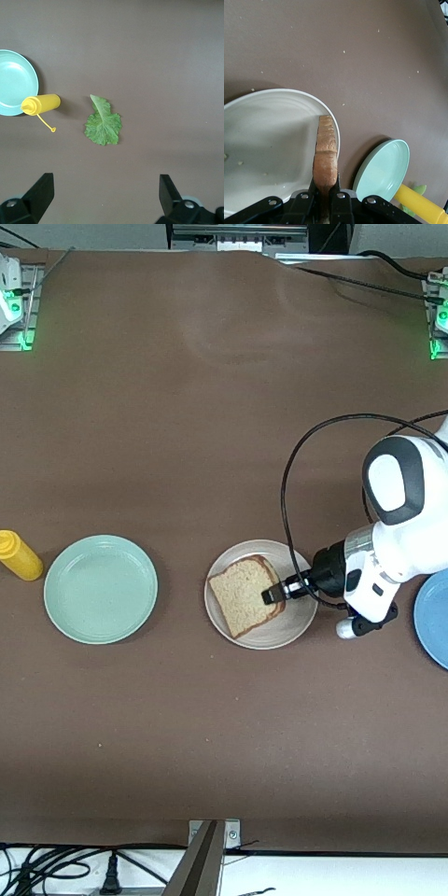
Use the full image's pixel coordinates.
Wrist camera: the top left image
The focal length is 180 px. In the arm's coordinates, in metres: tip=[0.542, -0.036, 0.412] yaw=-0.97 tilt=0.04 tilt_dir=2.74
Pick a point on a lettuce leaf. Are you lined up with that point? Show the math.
Lettuce leaf: at (103, 122)
Spot straight below the gripper: (120, 113)
Gap right in the picture ~ -0.051 m
Gap up in the picture ~ -0.023 m
Picture right, in the arm's axes = (cos(yaw), sin(yaw)) = (cos(-0.97), sin(-0.97)) = (0.565, -0.825)
Picture up, in the arm's axes = (-sin(yaw), cos(yaw)) = (0.825, 0.565)
Move = gap right * picture right + gap up * picture up = -0.051 * (0.565, -0.825) + (-0.023) * (0.825, 0.565) = (-0.048, 0.029) m
Goal = tip + move = (0.542, -0.036) + (-0.048, 0.029) = (0.494, -0.007) m
Length of the move = sqrt((-0.048)**2 + 0.029**2) = 0.056 m
Lined up (within 0.02 m)? 0.056 >= 0.02, so no
